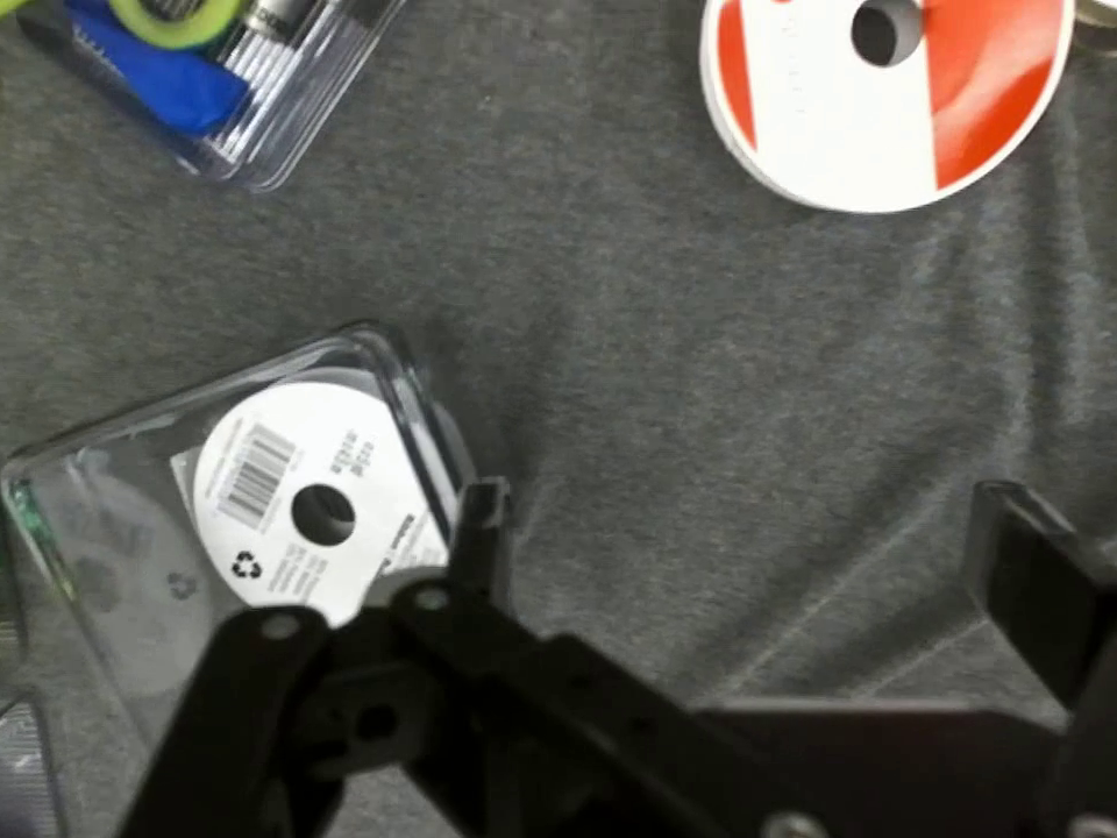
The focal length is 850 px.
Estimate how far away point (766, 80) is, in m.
0.248
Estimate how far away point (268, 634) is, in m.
0.104
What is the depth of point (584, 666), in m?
0.094
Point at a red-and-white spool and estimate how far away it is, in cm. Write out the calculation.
Pixel: (866, 137)
Edge pixels: (708, 106), (1046, 106)
Apparent size = 1046 - 708 = 338 px
Real size ≈ 9.7 cm
Depth = focal length * real size / apparent size = 850 * 9.7 / 338 = 24.4 cm
